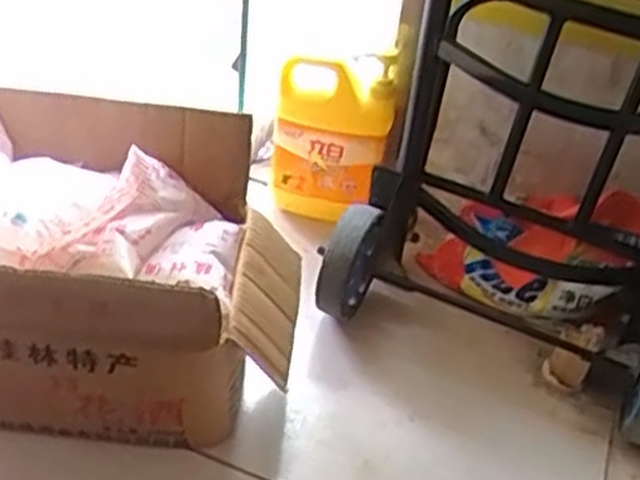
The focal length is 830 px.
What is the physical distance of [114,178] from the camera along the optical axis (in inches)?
30.87

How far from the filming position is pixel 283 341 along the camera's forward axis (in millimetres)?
819

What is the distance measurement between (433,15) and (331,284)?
1.030ft

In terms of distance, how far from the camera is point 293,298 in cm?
86.2

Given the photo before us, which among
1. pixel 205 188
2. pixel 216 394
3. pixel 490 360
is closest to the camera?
pixel 216 394

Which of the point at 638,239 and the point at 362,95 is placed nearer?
the point at 638,239

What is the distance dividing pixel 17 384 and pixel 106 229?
0.555ft

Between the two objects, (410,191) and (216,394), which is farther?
(410,191)

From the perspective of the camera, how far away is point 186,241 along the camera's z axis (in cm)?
79.3

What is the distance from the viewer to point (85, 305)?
0.674m

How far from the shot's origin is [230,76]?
1.610m

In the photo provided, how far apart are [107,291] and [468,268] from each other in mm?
490

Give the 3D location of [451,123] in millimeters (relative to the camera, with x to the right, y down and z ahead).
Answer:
(162, -145, 1038)

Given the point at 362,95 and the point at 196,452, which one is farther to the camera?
the point at 362,95

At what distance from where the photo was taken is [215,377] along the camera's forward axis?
2.509 ft

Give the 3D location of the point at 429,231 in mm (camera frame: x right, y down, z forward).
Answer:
(141, -11, 1078)

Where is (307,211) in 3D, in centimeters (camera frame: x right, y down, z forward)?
(-1.7, -3.8, 112.2)

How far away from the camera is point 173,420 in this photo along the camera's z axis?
781mm

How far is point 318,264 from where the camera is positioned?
0.986m

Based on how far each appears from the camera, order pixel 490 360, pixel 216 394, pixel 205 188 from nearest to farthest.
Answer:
pixel 216 394 → pixel 205 188 → pixel 490 360

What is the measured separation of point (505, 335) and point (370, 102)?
1.094 feet

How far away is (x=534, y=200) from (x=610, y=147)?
199 millimetres

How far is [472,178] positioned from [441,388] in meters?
0.315
